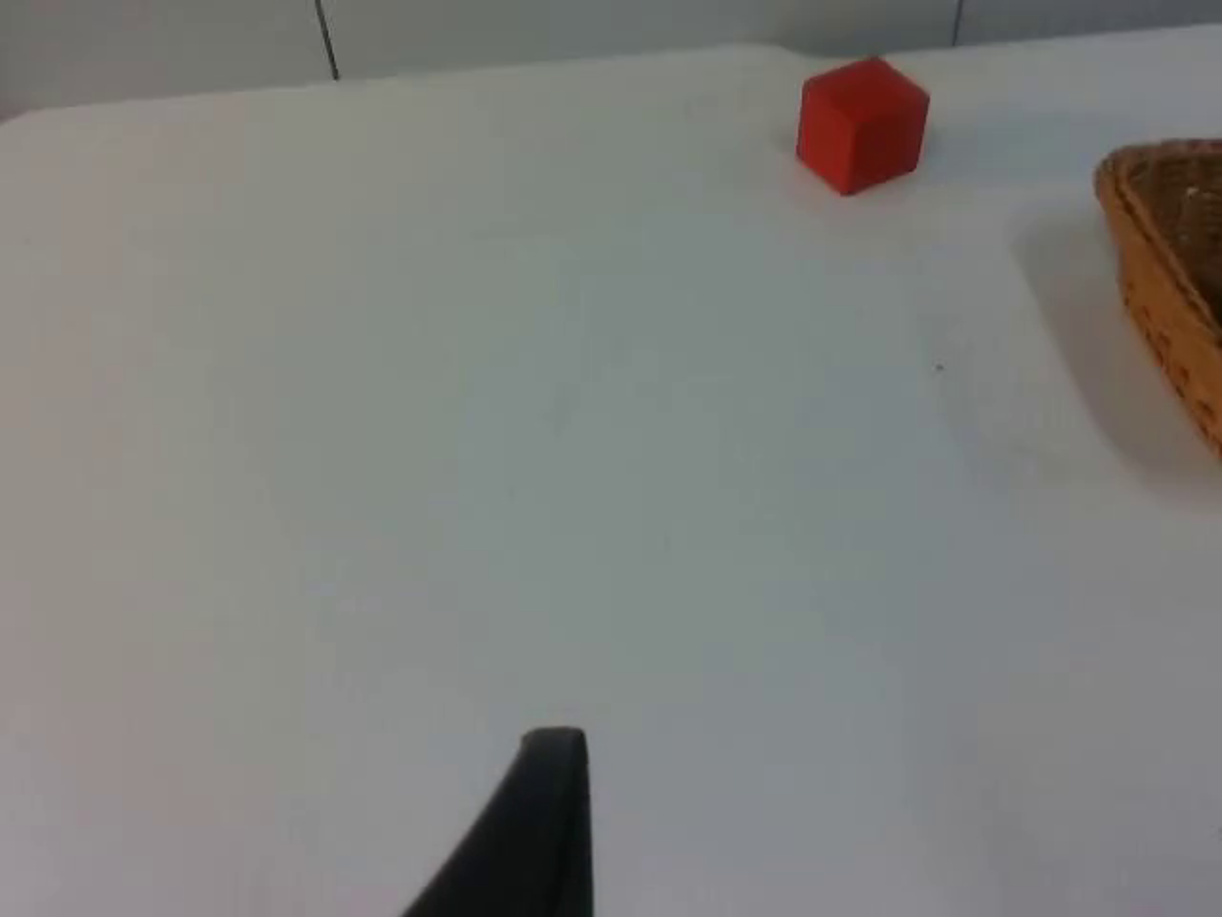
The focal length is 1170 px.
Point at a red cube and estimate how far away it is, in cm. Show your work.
Pixel: (863, 109)
Opposite edges: (796, 147), (929, 103)
Apparent span = sqrt((929 - 796)^2 + (147 - 103)^2) = 140 px
Physical span ≈ 7.4 cm
Depth = focal length * physical span / apparent span = 1170 * 7.4 / 140 = 61.8 cm
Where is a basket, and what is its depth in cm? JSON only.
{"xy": [1159, 191], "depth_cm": 56.3}
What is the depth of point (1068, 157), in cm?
66.3
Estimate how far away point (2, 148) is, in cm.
70.0
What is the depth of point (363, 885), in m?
0.399
